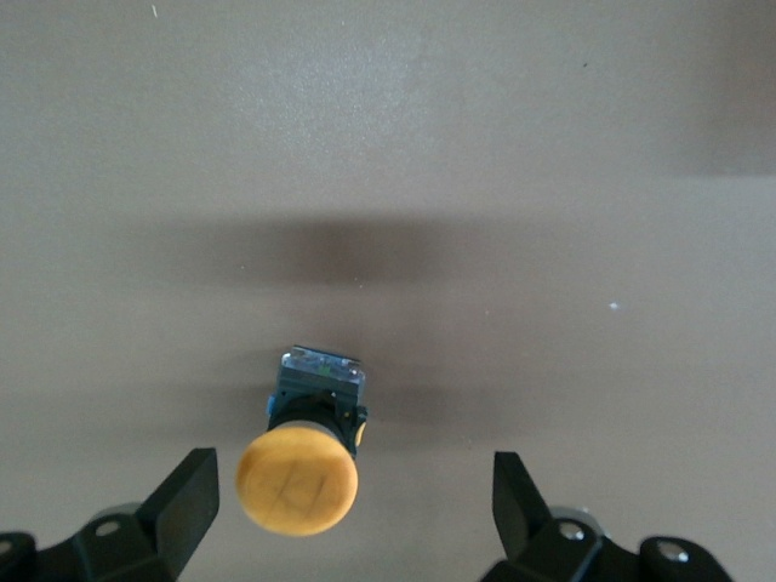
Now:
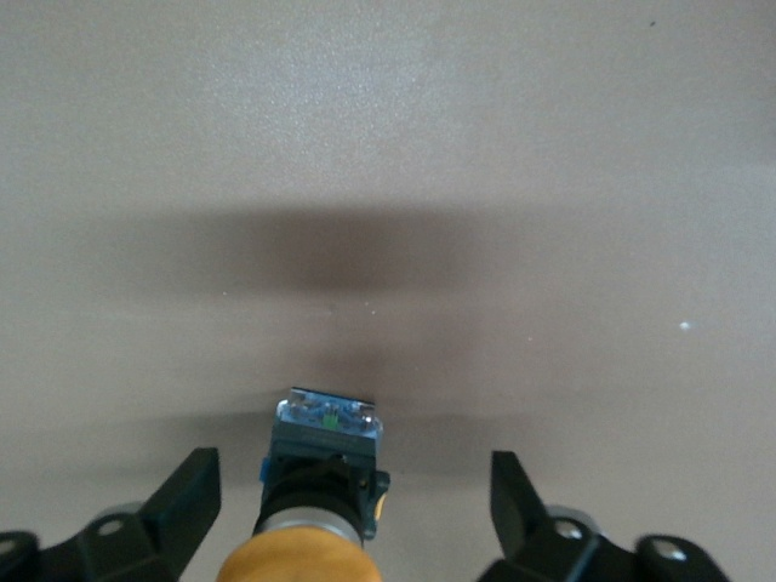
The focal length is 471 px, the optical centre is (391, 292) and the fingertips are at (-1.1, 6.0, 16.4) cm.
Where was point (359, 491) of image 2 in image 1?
[344, 421]
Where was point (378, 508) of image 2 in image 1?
[359, 436]
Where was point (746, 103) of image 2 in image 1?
[661, 129]
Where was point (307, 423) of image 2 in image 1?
[305, 370]
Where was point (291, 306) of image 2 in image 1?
[291, 287]
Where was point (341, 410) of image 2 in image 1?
[333, 364]
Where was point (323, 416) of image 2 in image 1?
[318, 366]
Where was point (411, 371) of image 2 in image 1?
[390, 336]
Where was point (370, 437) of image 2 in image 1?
[354, 382]
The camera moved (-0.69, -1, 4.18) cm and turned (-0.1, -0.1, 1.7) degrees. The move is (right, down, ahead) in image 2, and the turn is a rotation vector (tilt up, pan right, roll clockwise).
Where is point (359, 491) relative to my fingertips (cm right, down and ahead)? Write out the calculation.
Same point in image 1: (344, 421)
Lens distortion: small
With the camera's turn undone = (344, 421) rotated by (0.1, 0.1, -1.7) degrees = (349, 421)
Disparity in y = 421 - 491 = -70 px
Pixels from centre = 421 - 292 = 129 px
Depth = (focal length * move down - pixels from centre * move ahead) / disparity = (471 * (-1) - 129 * 4.18) / (-70) = (-471 - 539.22) / (-70) = -1010.22 / (-70) = 14.4 cm
Right of the camera = (x - centre x) * depth / focal length = (359 - 391) * 14.4 / 471 = -1.0 cm
Down from the camera = (y - centre y) * depth / focal length = (491 - 292) * 14.4 / 471 = 6.1 cm
From the fingertips = (right, down, depth) - fingertips = (-1.0, 6.1, 14.4) - (-1.1, 6.0, 16.4) = (0.1, 0.1, -2.0) cm
Between the fingers? yes
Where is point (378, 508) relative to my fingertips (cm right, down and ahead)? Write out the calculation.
Same point in image 1: (359, 436)
Lens distortion: small
With the camera's turn undone = (359, 436) rotated by (0.1, 0.1, -1.7) degrees = (364, 436)
Disparity in y = 436 - 508 = -72 px
Pixels from centre = 436 - 292 = 144 px
Depth = (focal length * move down - pixels from centre * move ahead) / disparity = (471 * (-1) - 144 * 4.18) / (-72) = (-471 - 601.92) / (-72) = -1072.92 / (-72) = 14.9 cm
Right of the camera = (x - centre x) * depth / focal length = (378 - 391) * 14.9 / 471 = -0.4 cm
Down from the camera = (y - centre y) * depth / focal length = (508 - 292) * 14.9 / 471 = 6.8 cm
From the fingertips = (right, down, depth) - fingertips = (-0.4, 6.8, 14.9) - (-1.1, 6.0, 16.4) = (0.7, 0.8, -1.5) cm
Between the fingers? yes
